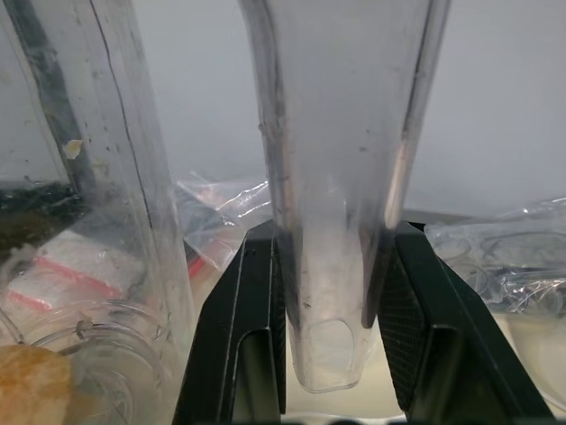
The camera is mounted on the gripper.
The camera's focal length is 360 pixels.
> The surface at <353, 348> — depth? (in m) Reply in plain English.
The surface at <353, 348> lies at roughly 0.091m from the camera.
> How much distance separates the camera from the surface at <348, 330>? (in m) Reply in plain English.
The surface at <348, 330> appears at a camera distance of 0.085m.
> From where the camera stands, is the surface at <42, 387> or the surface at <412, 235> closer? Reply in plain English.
Of the surface at <42, 387> and the surface at <412, 235>, the one in front from the camera's view is the surface at <412, 235>.
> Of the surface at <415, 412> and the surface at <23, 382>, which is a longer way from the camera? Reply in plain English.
Of the surface at <415, 412> and the surface at <23, 382>, the camera is farther from the surface at <23, 382>.
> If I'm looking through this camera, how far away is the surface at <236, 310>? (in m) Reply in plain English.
The surface at <236, 310> is at a depth of 0.062m.
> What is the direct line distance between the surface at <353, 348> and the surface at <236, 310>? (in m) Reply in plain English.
The real-world distance between the surface at <353, 348> and the surface at <236, 310> is approximately 0.043m.
